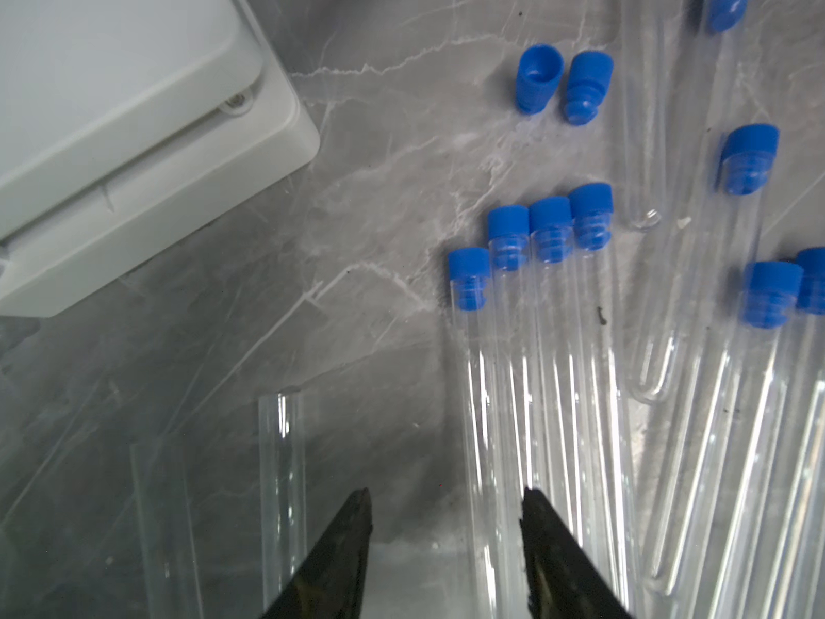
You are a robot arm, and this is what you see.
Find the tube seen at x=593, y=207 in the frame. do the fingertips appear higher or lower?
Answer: lower
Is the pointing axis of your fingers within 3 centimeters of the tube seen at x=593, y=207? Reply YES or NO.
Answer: NO
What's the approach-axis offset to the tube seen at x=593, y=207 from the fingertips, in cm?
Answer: 6.7 centimeters
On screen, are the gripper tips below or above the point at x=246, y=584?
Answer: above
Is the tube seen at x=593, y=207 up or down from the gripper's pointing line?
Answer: up
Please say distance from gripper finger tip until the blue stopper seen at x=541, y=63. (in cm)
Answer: 14.9 centimeters
